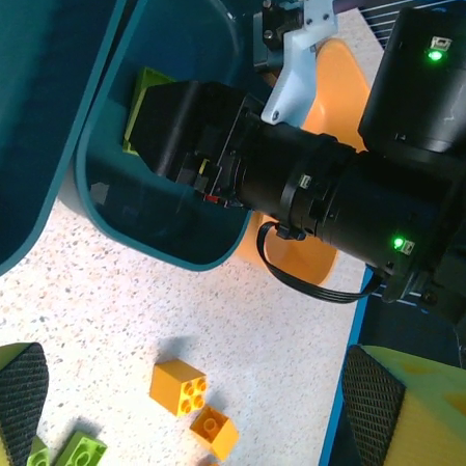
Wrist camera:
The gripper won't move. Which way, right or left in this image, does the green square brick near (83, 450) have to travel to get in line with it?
right
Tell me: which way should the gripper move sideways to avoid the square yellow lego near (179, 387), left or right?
right
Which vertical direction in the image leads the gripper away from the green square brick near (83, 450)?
up
